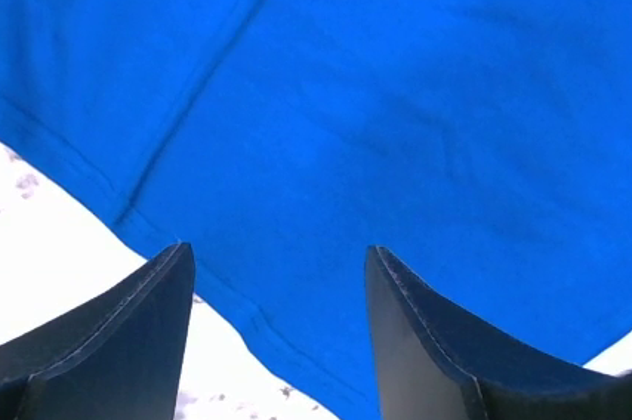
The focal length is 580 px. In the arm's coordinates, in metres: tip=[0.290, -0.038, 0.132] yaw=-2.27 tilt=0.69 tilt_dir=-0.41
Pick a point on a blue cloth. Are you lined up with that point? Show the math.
Blue cloth: pixel (289, 46)
Going straight down, the gripper lands at: (342, 172)
Offset right in the image ≈ -0.024 m
Offset up in the image ≈ 0.055 m
Image right, in the arm's axes = (cos(yaw), sin(yaw)) = (cos(-2.27), sin(-2.27)) = (-0.644, -0.765)
Image up, in the arm's axes = (-sin(yaw), cos(yaw)) = (0.765, -0.644)
Move = offset right · image right + offset up · image up = -0.024 · (-0.644, -0.765) + 0.055 · (0.765, -0.644) = (0.058, -0.017) m
New position = tip + move = (0.290, -0.038) + (0.058, -0.017) = (0.348, -0.055) m
Distance to move = √(0.058² + (-0.017)²) = 0.060 m
Lined up (within 0.02 m)? 0.060 ≥ 0.02, so no
